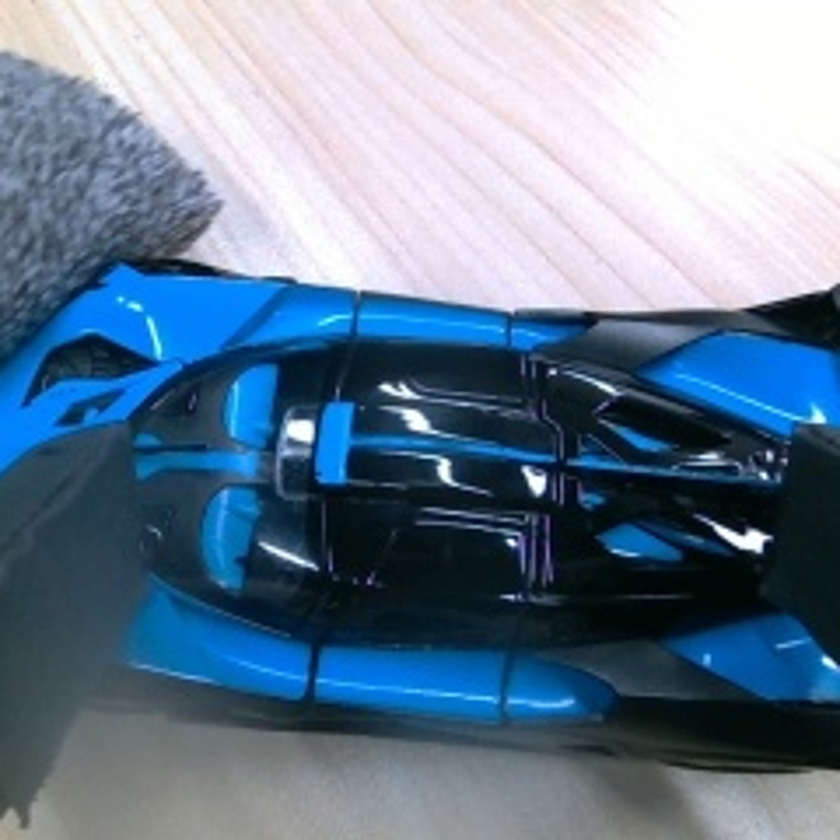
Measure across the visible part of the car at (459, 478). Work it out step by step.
Actual span ≈ 6.2 cm
Edge pixels: (451, 737), (466, 306)
Span in the image = √((466 - 451)² + (737 - 306)²) = 431 px
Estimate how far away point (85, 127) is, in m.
0.12
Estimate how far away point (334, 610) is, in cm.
9.5
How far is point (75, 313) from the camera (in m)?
0.12
